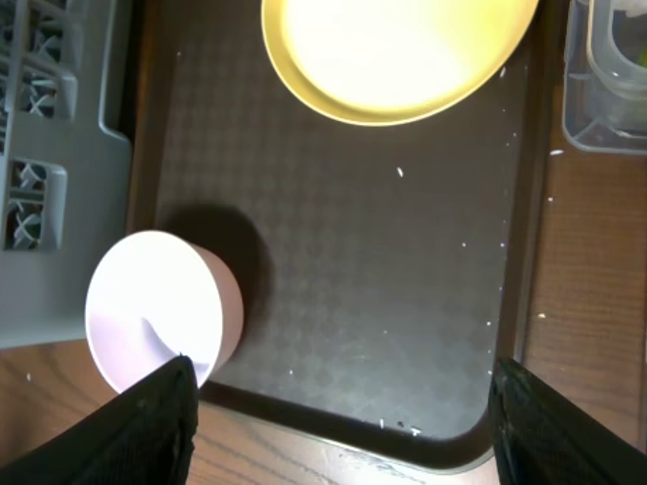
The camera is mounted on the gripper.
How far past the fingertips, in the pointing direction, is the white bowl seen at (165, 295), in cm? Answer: Close to 23.3 centimeters.
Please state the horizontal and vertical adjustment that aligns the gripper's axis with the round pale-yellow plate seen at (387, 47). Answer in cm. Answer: You'd move 3.2 centimeters to the right and 5.6 centimeters up.
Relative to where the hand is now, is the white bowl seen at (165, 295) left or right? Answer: That's left.
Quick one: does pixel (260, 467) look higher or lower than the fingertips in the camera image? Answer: In the camera image, pixel (260, 467) appears lower than the fingertips.
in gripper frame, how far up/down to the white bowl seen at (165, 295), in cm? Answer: The TCP, moving up or down in the gripper's frame to center on the white bowl seen at (165, 295), needs to go 12.6 centimeters down.
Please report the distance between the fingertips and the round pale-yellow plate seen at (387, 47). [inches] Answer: 10.6 inches, roughly.
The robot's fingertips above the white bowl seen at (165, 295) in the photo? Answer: No.
